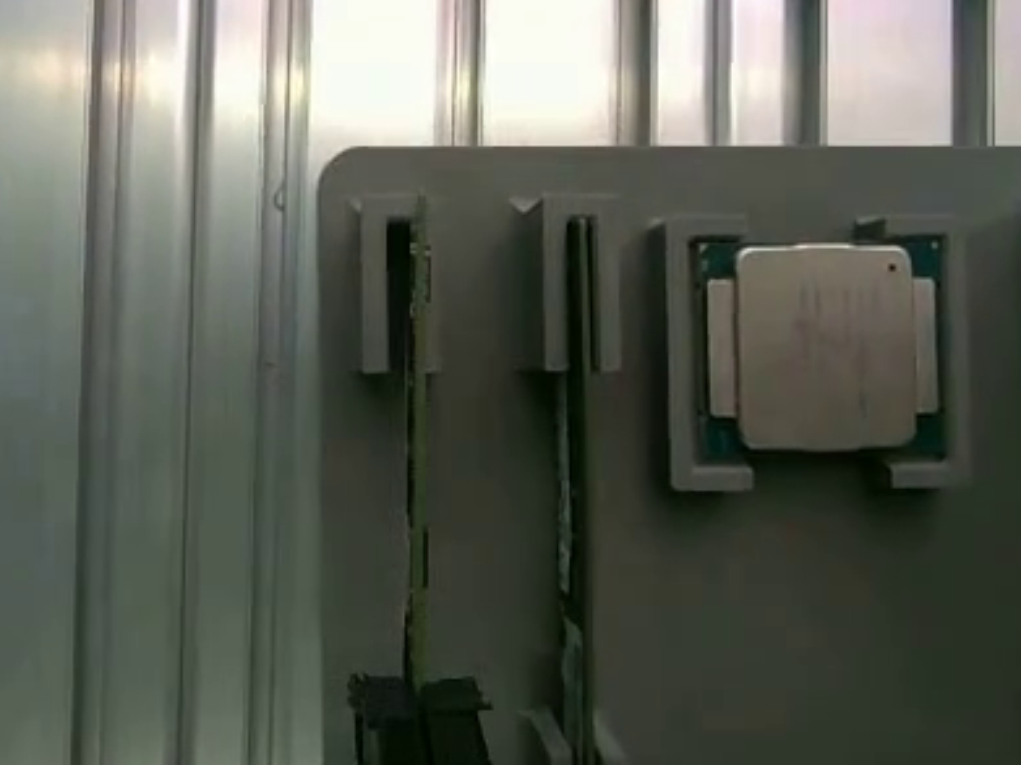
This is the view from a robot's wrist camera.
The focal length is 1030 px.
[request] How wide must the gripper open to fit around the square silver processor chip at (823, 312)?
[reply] I'd estimate 3.8 centimetres.
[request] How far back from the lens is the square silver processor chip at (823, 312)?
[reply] Depth: 21.4 centimetres.
